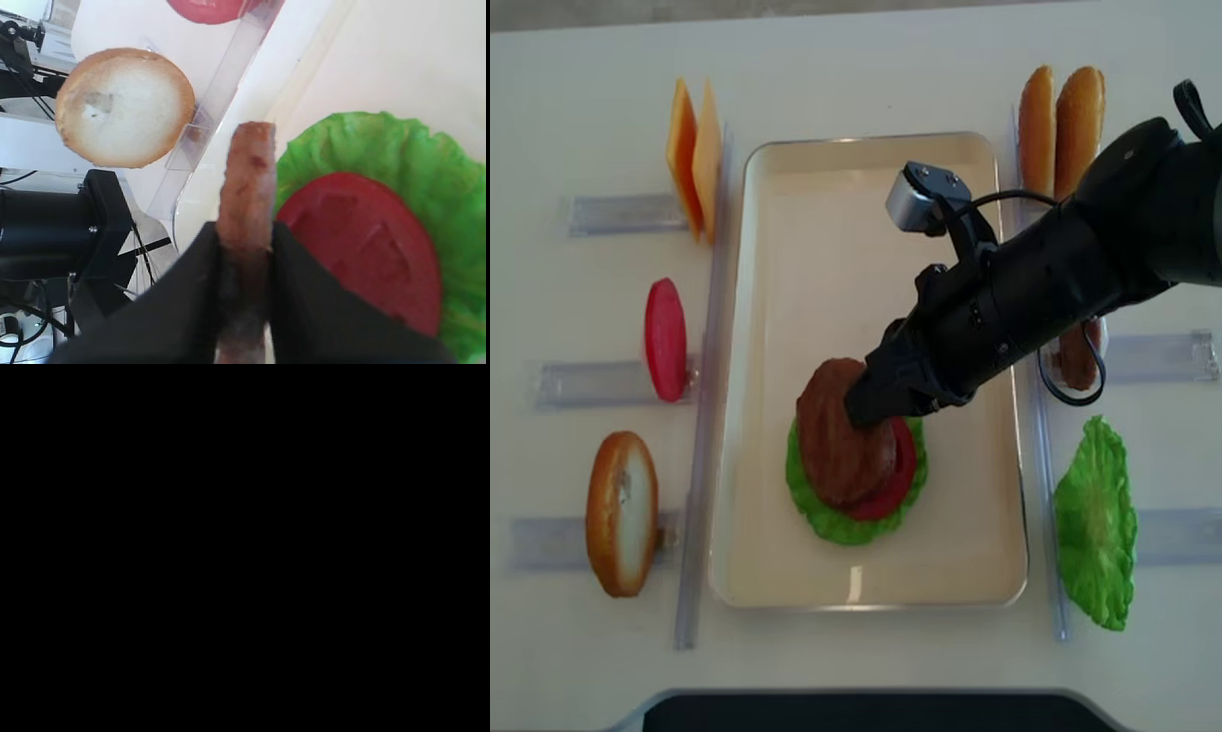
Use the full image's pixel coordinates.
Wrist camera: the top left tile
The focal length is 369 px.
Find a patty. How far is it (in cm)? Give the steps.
Position in the image: (247, 183)
Edge pixels: (219, 241), (271, 244)
Size in pixels = sqrt((271 - 219)^2 + (244 - 241)^2) = 52 px
Physical size ≈ 1.5 cm
Distance from the camera = focal length * physical size / size in pixels = 369 * 1.5 / 52 = 10.6 cm
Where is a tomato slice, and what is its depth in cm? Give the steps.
Position in the image: (357, 243)
Edge pixels: (311, 182), (441, 313)
Size in pixels = sqrt((441 - 311)^2 + (313 - 182)^2) = 185 px
Physical size ≈ 7.1 cm
Distance from the camera = focal length * physical size / size in pixels = 369 * 7.1 / 185 = 14.2 cm
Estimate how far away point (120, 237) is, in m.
0.410
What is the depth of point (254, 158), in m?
0.107
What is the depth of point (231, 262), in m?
0.102
